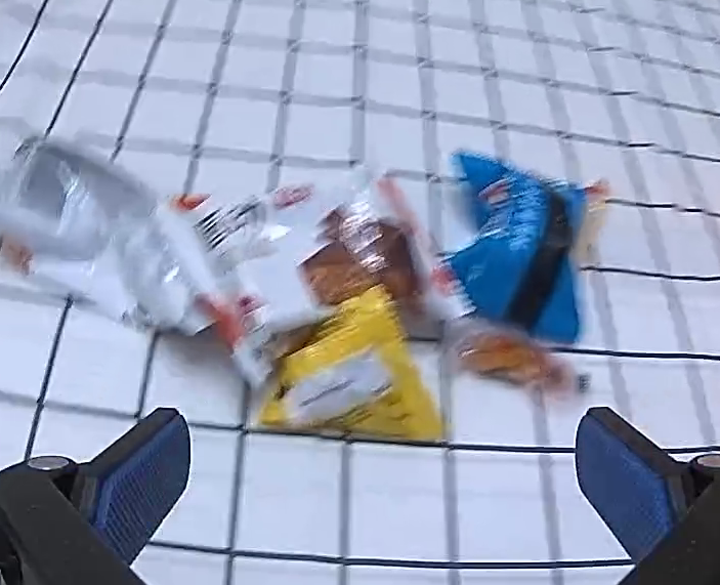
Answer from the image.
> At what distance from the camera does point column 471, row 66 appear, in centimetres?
41.2
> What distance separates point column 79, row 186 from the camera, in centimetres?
27.9
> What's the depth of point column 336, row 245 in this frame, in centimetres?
26.2
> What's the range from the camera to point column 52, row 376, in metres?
0.262
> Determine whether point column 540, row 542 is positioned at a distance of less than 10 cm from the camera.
No
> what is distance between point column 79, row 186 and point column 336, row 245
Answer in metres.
0.104
